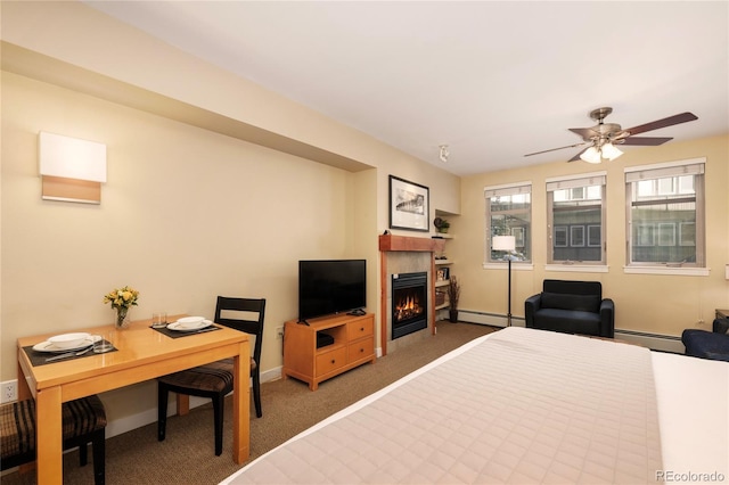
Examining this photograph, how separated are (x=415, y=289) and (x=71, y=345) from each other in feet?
12.3

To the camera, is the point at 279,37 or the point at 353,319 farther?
the point at 353,319

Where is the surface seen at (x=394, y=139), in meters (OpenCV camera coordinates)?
(0.37, -1.27, 3.94)

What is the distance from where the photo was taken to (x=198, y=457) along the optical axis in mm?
2031

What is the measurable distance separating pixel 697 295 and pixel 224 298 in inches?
211

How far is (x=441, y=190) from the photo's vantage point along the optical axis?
5.29 metres

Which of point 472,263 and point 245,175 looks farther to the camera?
point 472,263

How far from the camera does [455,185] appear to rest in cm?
572

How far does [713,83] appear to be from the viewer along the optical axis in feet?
8.54

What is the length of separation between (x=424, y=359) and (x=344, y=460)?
3.13 m

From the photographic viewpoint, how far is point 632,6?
181 cm

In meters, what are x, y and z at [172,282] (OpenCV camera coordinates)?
(-1.53, 0.32, 2.55)

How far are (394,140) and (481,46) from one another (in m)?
1.86

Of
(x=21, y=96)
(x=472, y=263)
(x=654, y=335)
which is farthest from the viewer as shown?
(x=472, y=263)

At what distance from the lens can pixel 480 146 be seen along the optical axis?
4191 millimetres

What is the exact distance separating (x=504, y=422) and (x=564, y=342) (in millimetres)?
1314

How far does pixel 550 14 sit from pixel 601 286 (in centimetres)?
399

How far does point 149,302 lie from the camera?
2.43 meters

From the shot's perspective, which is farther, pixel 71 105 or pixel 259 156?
pixel 259 156

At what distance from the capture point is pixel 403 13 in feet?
6.16

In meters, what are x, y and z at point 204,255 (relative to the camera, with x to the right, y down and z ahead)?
(-1.38, 0.11, 2.75)

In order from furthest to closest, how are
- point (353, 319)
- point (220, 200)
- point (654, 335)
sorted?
point (654, 335), point (353, 319), point (220, 200)

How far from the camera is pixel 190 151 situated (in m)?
2.67
